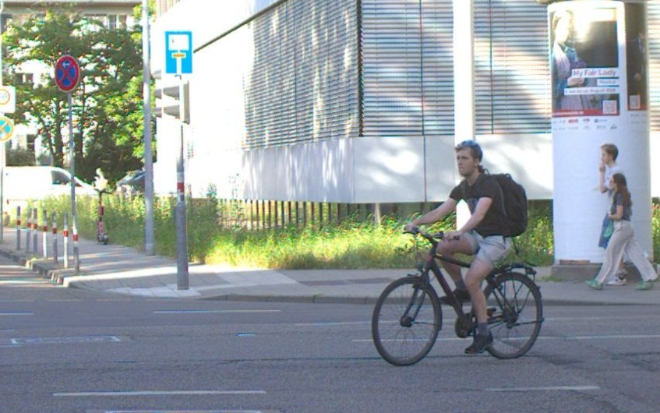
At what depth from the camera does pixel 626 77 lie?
3619 cm

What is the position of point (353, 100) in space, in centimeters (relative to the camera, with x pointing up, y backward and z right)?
(201, -5081, 45)

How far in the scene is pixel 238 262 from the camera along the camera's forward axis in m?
43.3

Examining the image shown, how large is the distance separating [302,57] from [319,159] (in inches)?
155

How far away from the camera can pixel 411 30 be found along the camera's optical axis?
47.1m

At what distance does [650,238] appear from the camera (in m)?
34.7

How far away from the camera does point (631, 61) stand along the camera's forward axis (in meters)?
36.2

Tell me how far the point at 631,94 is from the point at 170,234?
15463 mm

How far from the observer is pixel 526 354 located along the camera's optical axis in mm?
22326

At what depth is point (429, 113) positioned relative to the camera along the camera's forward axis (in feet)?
155

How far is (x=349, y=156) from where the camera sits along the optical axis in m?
50.6

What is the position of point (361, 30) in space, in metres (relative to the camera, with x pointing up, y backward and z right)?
(3.23, -49.23, 0.59)

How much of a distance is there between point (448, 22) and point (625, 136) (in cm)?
1138

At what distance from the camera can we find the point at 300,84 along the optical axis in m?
59.1

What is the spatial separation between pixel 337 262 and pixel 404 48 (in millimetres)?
7257

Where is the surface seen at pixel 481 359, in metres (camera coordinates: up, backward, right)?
(-1.23, -21.69, 1.23)
